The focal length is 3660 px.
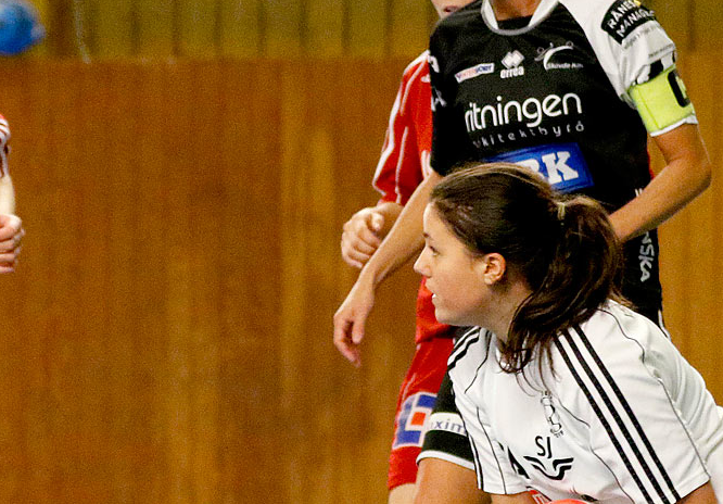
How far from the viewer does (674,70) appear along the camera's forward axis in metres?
7.02

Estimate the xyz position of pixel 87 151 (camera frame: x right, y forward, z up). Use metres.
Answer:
(-1.27, 16.99, 0.46)

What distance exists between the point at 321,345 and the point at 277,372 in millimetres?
251

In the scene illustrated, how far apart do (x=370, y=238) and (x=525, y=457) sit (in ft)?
5.06

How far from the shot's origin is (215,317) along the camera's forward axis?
16884 millimetres

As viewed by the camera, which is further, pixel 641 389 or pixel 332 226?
pixel 332 226

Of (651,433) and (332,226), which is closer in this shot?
(651,433)

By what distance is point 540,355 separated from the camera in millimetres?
6100

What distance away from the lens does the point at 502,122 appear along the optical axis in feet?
23.3

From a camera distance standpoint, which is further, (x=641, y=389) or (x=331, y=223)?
(x=331, y=223)

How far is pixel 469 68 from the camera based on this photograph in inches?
285

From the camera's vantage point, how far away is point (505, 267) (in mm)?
6097

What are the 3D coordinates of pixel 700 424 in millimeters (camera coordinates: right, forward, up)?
(577, 6214, -292)

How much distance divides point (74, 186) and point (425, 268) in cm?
1086

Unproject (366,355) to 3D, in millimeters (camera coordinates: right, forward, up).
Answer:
(22, 16573, -469)

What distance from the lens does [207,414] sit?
16.8 metres

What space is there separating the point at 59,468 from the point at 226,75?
1968 mm

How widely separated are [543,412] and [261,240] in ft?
35.0

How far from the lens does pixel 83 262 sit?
55.6ft

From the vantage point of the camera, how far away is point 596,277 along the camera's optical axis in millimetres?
6114

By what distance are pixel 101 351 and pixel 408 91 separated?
8.57 m
